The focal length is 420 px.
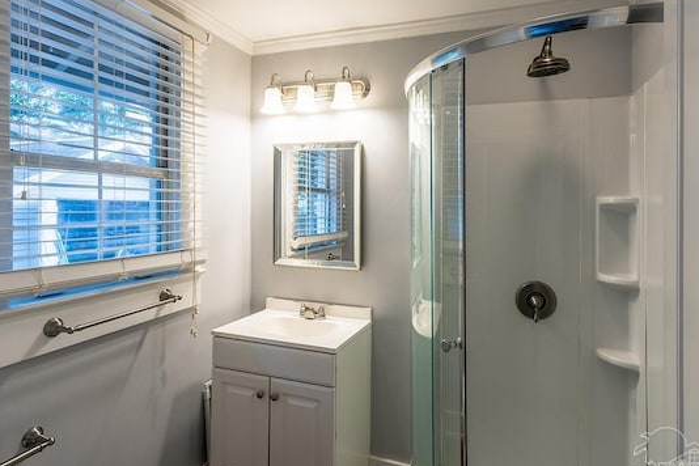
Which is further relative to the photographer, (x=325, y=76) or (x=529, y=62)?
(x=325, y=76)

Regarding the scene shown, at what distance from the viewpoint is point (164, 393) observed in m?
1.89

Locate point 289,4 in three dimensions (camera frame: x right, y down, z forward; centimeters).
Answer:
(-27, -105, 191)

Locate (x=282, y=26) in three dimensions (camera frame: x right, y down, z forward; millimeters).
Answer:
(-348, -1064, 2146)

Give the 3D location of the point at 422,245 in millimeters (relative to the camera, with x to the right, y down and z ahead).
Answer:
(308, 52, 1782)

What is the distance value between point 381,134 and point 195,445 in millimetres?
1823

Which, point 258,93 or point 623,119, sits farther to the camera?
point 258,93

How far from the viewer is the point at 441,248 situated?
1723 millimetres

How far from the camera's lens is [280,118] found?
93.9 inches

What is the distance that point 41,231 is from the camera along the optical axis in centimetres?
134

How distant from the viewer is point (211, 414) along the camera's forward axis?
2020 mm

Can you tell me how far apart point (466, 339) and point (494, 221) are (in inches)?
22.3

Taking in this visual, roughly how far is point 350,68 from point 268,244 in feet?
3.53

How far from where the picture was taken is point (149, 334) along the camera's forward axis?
1.80m

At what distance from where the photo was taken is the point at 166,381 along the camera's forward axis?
1.90 m

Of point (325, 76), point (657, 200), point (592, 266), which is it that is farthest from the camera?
point (325, 76)

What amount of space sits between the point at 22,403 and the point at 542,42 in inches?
95.5

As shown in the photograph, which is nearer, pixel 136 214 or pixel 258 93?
pixel 136 214

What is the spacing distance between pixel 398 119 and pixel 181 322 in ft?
4.78

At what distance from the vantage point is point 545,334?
1931 mm

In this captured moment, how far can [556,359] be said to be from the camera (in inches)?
75.0

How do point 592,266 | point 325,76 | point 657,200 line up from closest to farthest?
point 657,200 < point 592,266 < point 325,76

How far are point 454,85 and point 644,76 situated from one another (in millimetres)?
748
